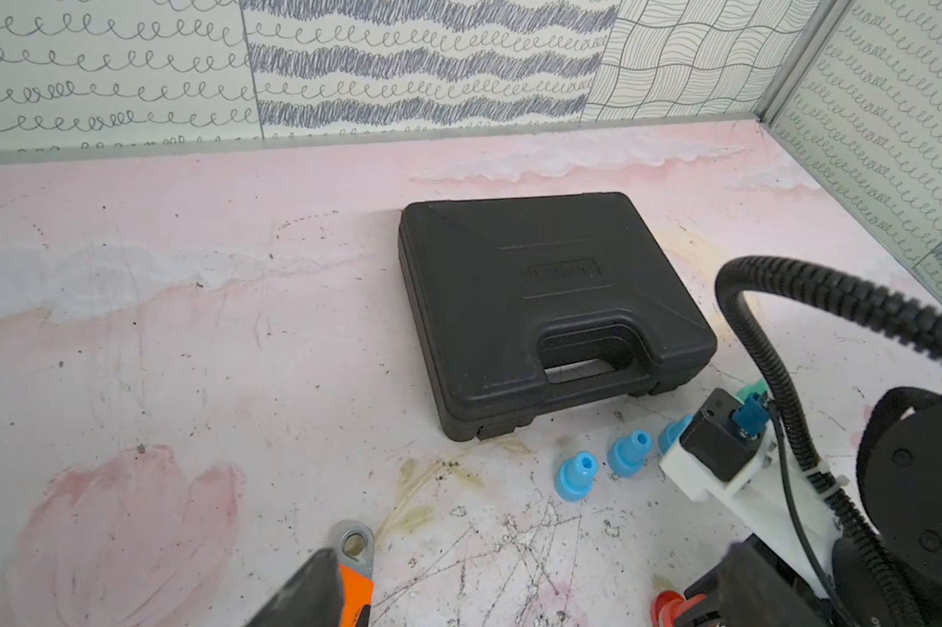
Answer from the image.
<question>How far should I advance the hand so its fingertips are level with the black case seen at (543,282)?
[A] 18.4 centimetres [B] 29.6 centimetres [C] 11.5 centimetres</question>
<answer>B</answer>
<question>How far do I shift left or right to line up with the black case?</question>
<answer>1.0 centimetres right.</answer>
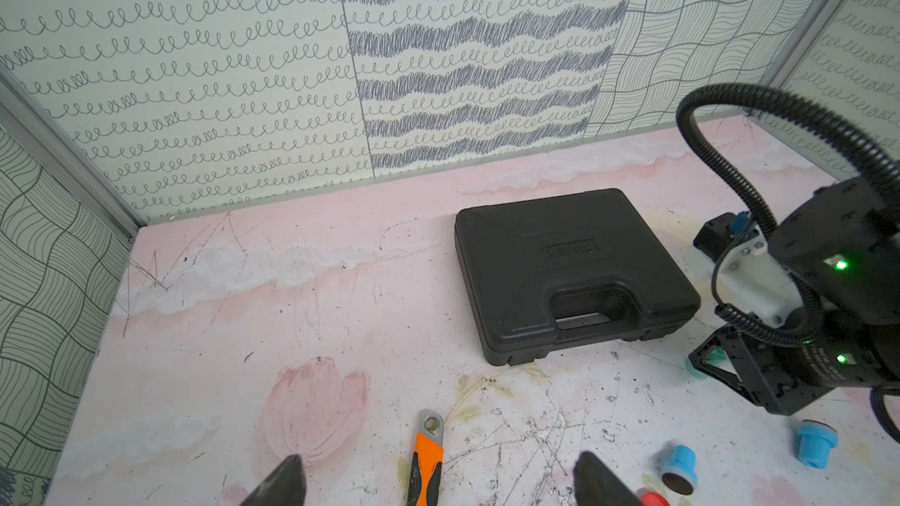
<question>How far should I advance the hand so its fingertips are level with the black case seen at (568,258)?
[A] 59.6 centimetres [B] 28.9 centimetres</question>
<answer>B</answer>
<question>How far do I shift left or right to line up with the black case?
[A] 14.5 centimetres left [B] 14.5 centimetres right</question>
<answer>B</answer>
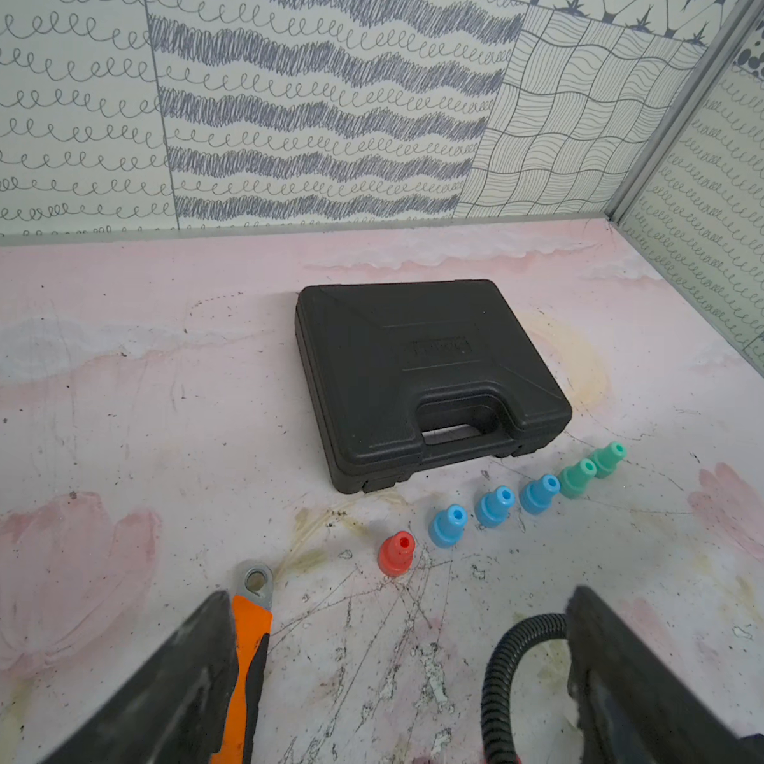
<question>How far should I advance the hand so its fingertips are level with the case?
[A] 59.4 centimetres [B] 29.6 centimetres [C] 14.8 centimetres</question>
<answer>B</answer>
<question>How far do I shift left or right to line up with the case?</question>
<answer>1.7 centimetres right.</answer>
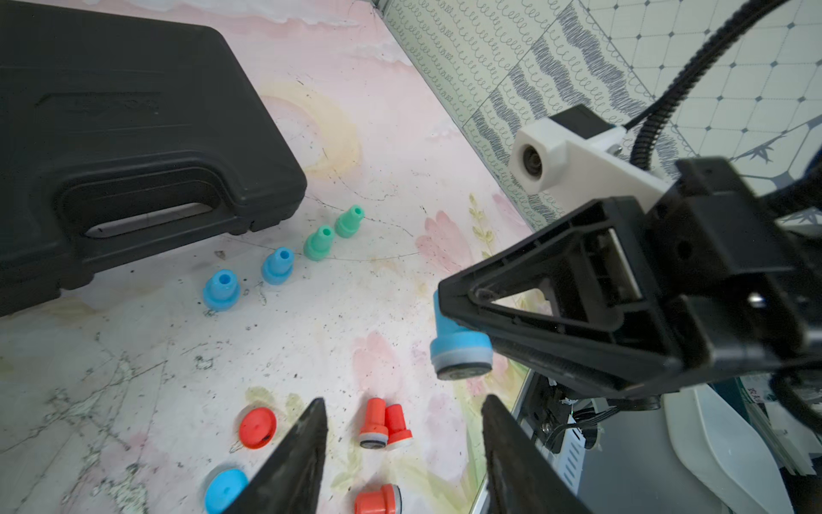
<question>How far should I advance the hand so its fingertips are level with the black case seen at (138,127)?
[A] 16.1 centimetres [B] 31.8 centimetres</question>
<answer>A</answer>
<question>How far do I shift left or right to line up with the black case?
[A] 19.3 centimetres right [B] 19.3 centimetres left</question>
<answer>B</answer>
